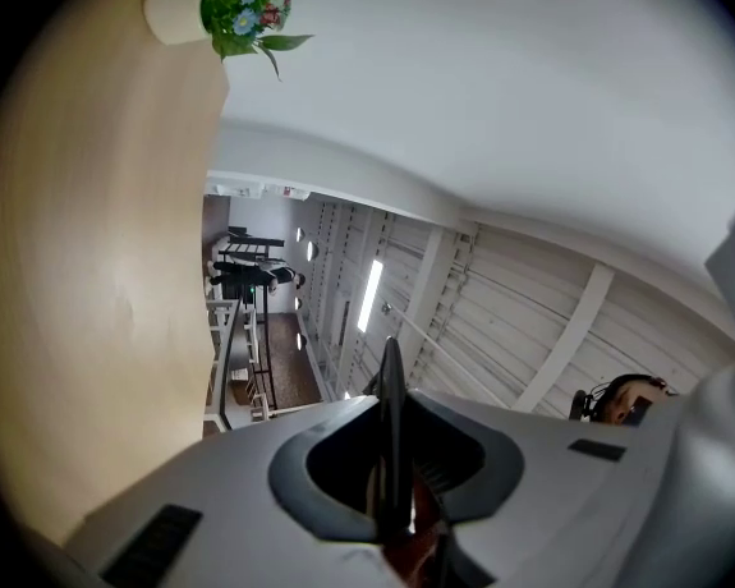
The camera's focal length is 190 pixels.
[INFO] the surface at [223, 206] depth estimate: 317.1 centimetres
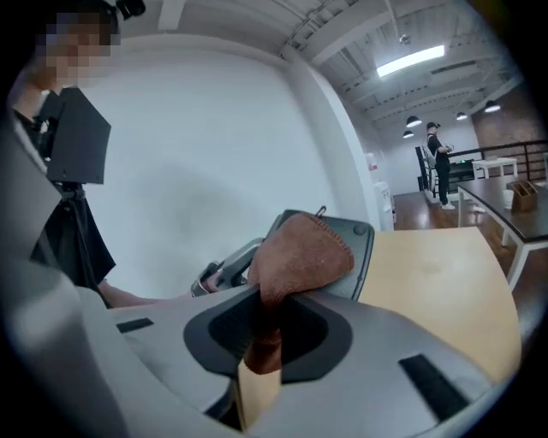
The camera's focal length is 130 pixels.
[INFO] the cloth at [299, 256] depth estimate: 9.5 centimetres
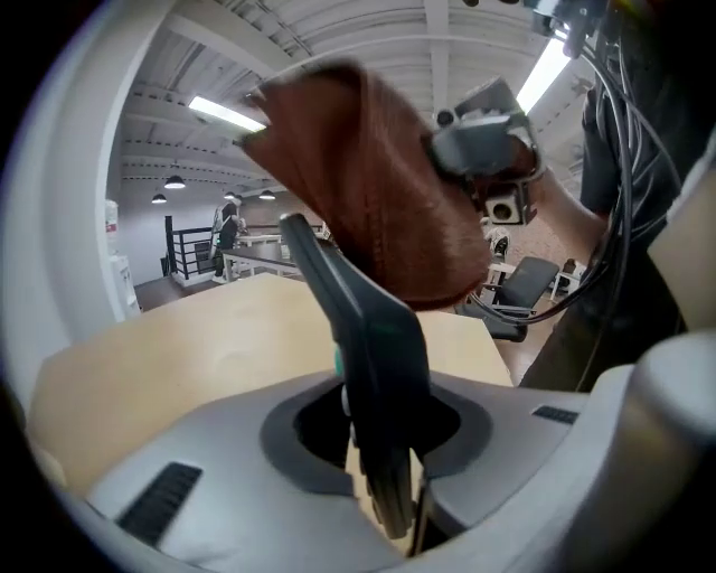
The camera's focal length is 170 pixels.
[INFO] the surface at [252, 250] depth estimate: 131.6 centimetres
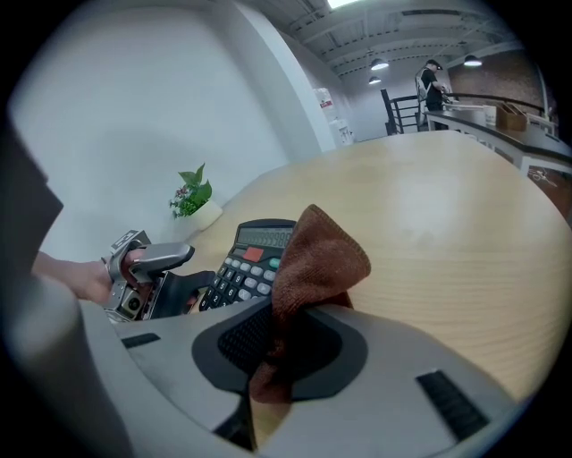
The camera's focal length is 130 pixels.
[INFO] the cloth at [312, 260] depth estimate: 10.0 centimetres
